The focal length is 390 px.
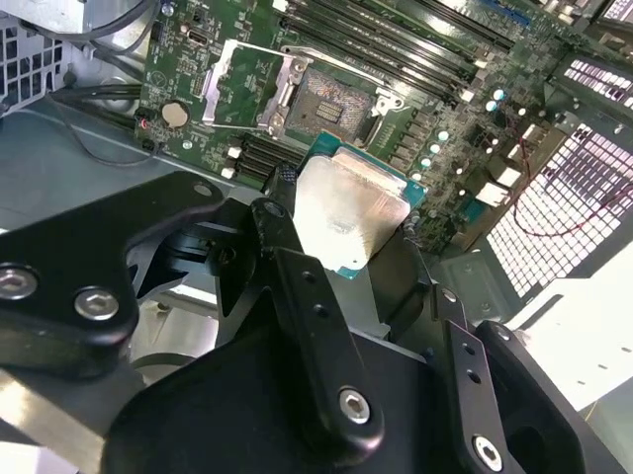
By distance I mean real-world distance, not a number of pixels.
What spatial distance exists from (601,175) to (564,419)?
0.719 ft

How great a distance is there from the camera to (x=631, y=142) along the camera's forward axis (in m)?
0.234

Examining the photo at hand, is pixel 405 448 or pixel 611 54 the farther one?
pixel 611 54

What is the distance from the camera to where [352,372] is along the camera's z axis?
6.7 cm

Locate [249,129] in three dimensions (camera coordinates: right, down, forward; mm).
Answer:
(-54, -87, 324)

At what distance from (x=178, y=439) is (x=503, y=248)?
309 mm

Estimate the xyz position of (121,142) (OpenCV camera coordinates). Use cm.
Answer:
(-16.3, -7.8, 32.8)

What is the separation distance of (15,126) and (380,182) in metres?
0.295

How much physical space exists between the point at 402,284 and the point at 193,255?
6.7cm

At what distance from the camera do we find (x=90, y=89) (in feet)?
1.027

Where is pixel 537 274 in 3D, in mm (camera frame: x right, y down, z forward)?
(154, 27, 269)

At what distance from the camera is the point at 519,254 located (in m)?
0.293

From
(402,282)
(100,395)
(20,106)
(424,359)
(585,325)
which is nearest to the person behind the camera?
(100,395)

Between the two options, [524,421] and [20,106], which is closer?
[524,421]

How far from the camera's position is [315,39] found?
0.282 m

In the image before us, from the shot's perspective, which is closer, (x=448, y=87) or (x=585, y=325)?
(x=448, y=87)

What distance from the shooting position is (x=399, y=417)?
0.236ft

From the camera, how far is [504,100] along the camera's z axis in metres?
0.303

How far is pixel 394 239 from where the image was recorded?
0.148 metres

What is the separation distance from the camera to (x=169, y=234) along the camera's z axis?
9.0 centimetres

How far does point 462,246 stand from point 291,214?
10.79 inches

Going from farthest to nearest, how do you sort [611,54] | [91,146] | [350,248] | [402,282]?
[91,146]
[611,54]
[350,248]
[402,282]

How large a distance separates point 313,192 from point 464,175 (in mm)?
243
